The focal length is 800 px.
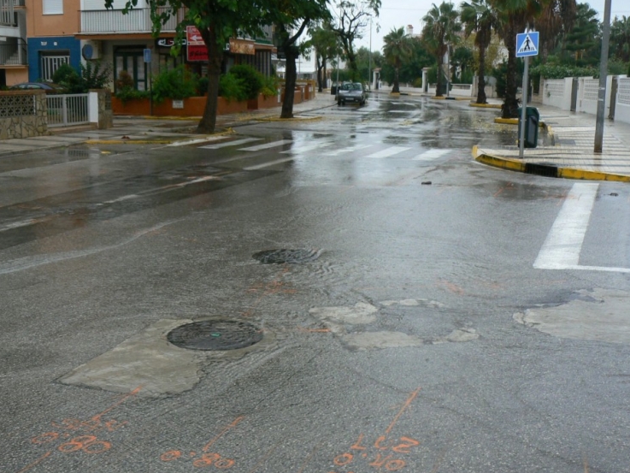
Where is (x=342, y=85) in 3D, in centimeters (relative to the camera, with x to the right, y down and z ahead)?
(206, -1132, 5998)

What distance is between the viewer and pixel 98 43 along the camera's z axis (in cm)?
4007

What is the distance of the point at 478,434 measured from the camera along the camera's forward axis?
440 centimetres

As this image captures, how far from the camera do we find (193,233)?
10.1 m

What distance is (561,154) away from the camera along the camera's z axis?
64.1 feet

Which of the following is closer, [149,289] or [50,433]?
[50,433]

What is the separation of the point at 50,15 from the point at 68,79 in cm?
1419

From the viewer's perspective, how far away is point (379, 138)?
25.6 metres

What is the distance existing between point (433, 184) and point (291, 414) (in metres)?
10.5

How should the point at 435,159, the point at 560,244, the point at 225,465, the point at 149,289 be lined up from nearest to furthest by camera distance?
the point at 225,465 → the point at 149,289 → the point at 560,244 → the point at 435,159

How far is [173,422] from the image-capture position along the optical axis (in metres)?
4.52

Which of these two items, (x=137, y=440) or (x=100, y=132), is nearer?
(x=137, y=440)

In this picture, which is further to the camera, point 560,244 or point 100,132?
point 100,132

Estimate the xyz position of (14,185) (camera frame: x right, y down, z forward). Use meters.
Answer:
(-5.52, -0.94, 14.55)

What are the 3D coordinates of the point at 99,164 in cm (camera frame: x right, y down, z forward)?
(-487, -162, 1795)

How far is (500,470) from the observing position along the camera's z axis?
4.00 meters

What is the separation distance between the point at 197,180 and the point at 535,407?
36.4 ft

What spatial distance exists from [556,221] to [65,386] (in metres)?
7.85

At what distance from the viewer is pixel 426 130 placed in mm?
30027

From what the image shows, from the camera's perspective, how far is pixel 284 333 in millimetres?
6098

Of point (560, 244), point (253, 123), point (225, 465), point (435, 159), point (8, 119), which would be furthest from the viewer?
point (253, 123)

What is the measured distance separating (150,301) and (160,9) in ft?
111

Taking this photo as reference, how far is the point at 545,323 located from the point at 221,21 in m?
20.4
